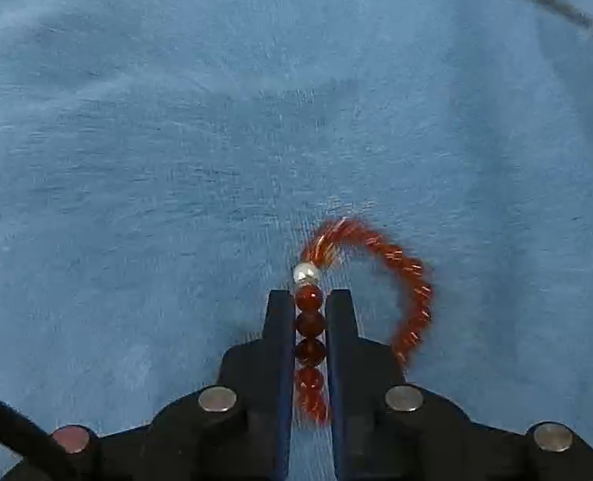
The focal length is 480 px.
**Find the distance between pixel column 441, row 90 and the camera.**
18.0 cm

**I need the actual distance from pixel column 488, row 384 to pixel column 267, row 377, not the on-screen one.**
9.2 cm

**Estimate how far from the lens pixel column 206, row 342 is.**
13.4 cm

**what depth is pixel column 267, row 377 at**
8.8 cm

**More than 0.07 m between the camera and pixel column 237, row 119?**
yep

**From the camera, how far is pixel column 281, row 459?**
7.1 cm

